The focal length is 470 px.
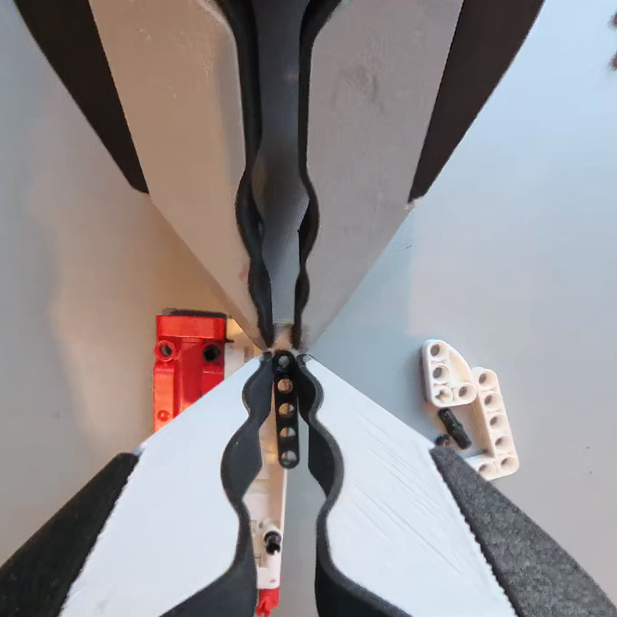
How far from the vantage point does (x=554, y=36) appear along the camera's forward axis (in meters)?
0.171

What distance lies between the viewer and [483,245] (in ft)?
0.558

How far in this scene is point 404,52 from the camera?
0.096 m

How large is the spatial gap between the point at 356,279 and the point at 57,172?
0.374 feet

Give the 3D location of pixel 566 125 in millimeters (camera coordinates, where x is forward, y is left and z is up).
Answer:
(171, -82, 55)

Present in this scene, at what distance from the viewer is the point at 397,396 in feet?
0.554

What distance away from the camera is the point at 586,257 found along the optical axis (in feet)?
0.557

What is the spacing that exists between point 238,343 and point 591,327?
123mm

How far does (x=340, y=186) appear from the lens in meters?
0.112

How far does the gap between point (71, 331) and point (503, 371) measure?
0.516ft

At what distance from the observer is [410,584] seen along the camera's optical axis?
0.063 meters

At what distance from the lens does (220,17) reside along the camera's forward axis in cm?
9.3

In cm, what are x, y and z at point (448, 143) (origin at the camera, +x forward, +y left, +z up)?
(10.6, -2.8, 3.1)
